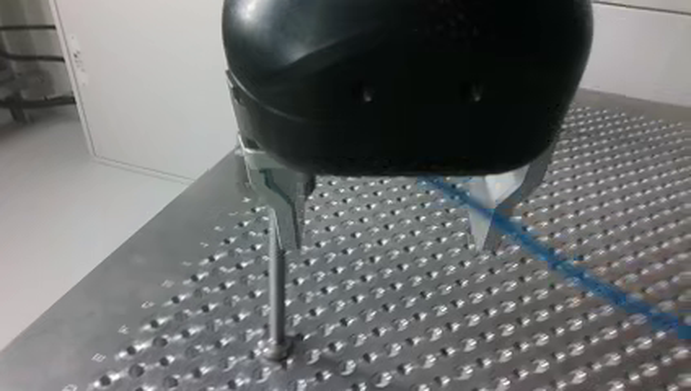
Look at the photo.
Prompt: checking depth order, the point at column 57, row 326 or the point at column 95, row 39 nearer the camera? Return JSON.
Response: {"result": "point at column 57, row 326"}

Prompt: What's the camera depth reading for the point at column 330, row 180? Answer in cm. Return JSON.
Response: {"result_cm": 41.7}

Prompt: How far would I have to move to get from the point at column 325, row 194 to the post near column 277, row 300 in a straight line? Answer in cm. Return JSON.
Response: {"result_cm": 16.0}

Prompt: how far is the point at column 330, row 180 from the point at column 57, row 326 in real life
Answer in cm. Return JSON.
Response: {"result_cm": 22.1}

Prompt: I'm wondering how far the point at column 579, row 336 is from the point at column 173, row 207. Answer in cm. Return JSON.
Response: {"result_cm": 28.8}

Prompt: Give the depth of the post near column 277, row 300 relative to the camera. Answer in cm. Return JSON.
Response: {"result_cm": 25.0}

